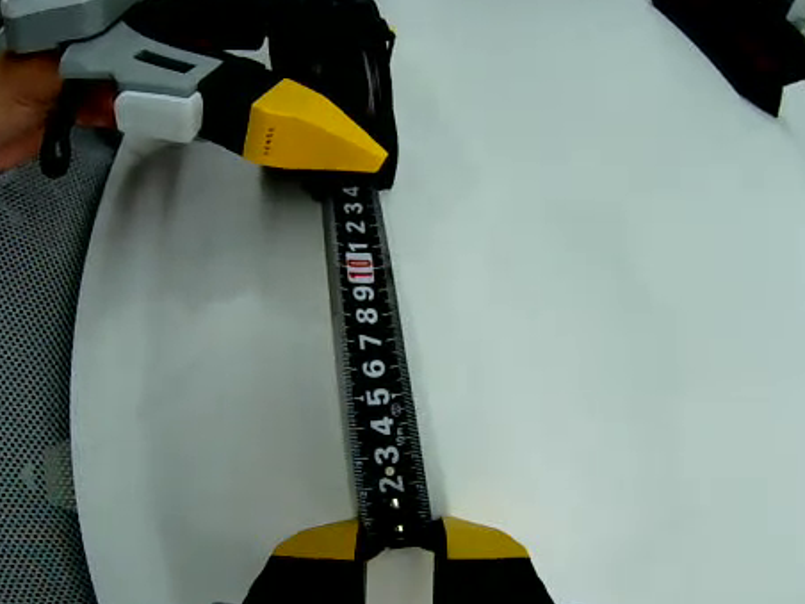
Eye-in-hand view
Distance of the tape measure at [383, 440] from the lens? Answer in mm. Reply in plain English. From where the picture was taken, the tape measure at [383, 440] is about 112 millimetres away.
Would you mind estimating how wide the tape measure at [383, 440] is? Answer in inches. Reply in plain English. To fit around the tape measure at [383, 440], the fingers should spread 0.8 inches.
